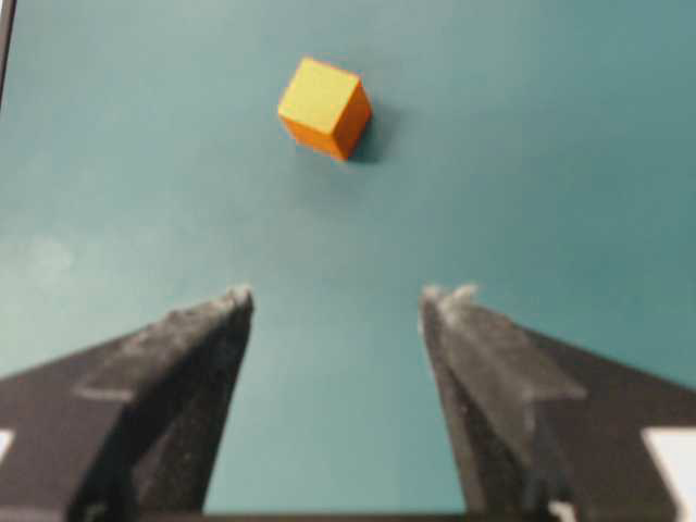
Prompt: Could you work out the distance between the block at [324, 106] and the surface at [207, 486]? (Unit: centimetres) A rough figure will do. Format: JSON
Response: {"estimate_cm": 16}

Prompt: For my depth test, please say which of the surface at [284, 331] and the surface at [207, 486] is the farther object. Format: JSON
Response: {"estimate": "surface at [284, 331]"}

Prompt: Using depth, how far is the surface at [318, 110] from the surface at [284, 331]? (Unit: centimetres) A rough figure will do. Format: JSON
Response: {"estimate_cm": 8}

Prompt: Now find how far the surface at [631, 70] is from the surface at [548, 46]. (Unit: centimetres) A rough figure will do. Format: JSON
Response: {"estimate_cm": 3}

